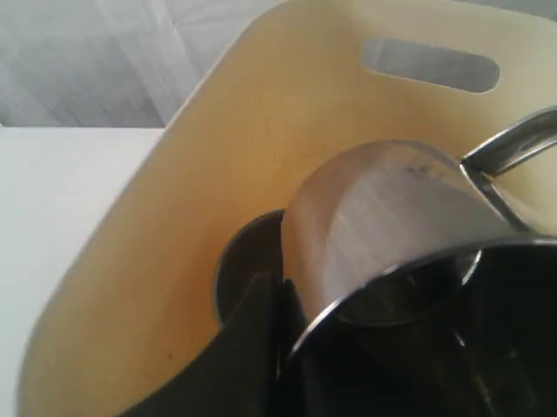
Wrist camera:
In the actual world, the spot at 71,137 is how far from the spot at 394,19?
Roughly 0.315m
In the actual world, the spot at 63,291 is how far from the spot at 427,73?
Roughly 0.338m
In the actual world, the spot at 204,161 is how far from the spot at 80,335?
Roughly 0.098m
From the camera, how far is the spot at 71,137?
Roughly 0.405m
